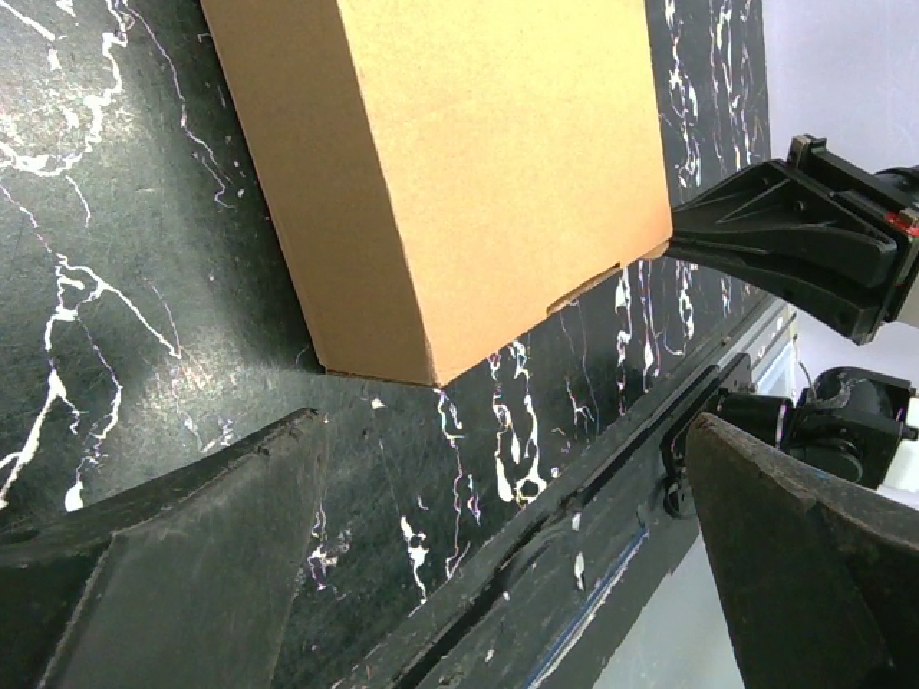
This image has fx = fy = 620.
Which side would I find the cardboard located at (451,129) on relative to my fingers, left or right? left
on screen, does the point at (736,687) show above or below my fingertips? below
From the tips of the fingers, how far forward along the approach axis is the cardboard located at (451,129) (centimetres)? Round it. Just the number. 9
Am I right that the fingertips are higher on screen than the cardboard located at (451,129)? no
